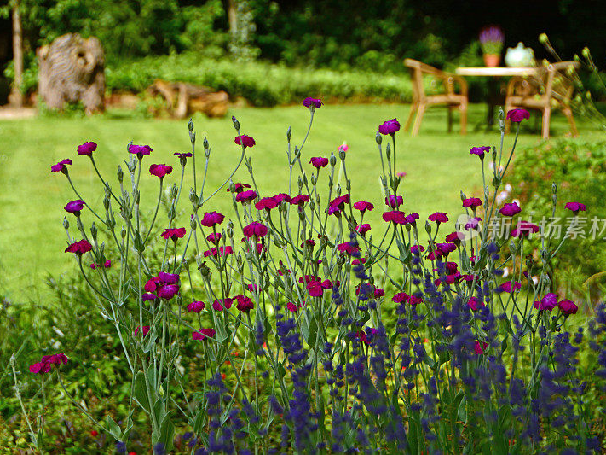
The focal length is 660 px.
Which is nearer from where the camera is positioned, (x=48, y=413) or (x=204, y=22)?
(x=48, y=413)

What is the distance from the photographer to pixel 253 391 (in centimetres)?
256

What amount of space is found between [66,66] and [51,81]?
34cm

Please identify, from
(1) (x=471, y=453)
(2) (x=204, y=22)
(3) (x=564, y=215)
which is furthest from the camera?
(2) (x=204, y=22)

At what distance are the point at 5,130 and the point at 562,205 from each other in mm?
7440

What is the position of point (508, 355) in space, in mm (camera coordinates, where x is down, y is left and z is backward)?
(507, -815, -2616)

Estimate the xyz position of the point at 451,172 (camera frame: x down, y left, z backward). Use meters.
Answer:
(-0.55, -1.47, -6.51)

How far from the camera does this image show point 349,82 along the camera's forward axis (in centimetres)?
1427

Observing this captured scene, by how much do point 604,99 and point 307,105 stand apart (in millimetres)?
15692

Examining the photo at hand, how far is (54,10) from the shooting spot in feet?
41.0

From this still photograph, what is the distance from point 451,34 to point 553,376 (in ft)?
57.6

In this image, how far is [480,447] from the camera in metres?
1.76

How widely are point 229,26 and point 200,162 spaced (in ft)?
35.1

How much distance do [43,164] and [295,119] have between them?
16.4ft

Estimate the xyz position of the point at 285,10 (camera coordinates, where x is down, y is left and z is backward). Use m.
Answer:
(-5.79, 0.46, -17.63)

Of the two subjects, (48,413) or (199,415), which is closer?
(199,415)

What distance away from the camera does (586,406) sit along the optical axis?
6.76 ft

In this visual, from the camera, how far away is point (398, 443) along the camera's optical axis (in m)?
1.27

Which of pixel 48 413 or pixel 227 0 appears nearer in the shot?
pixel 48 413

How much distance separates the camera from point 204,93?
10.4 meters

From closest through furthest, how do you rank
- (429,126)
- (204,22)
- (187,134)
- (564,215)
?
(564,215), (187,134), (429,126), (204,22)

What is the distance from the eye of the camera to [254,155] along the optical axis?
7.74m

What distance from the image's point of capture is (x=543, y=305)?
5.60ft
